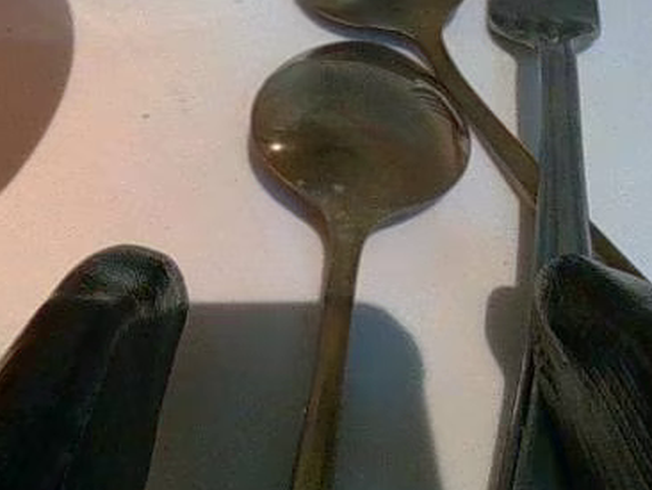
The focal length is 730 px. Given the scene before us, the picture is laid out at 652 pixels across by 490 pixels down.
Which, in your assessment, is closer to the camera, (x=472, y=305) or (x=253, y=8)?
(x=472, y=305)

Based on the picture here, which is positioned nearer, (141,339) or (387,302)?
(141,339)

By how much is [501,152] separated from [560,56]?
35 mm

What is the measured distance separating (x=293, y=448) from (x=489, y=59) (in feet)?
0.321

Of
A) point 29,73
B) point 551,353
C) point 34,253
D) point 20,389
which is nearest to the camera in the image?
point 20,389

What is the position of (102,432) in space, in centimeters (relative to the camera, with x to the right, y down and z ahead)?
(-2.2, 1.9, 7.2)

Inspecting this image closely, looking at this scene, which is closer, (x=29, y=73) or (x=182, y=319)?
(x=182, y=319)

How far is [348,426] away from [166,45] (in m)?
0.107

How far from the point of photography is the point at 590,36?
164 mm

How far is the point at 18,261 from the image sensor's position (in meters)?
0.128

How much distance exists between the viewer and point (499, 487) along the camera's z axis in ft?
0.320

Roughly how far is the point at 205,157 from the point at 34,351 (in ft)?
0.247

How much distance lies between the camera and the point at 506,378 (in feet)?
0.356

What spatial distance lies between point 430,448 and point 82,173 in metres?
0.086

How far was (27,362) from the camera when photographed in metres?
0.073

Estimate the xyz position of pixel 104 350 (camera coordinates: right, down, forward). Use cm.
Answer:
(-2.3, 1.1, 7.5)

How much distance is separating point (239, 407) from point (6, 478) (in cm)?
4.9

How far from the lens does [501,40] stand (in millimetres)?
164

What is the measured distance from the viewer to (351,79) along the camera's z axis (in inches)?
5.83

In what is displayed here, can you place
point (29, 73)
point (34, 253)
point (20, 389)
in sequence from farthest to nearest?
point (29, 73) → point (34, 253) → point (20, 389)

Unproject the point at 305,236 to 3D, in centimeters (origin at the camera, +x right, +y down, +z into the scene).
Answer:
(-0.4, -0.2, 12.8)

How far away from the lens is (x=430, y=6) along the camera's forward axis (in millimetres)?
171

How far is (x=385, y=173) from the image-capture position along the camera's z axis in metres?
0.133
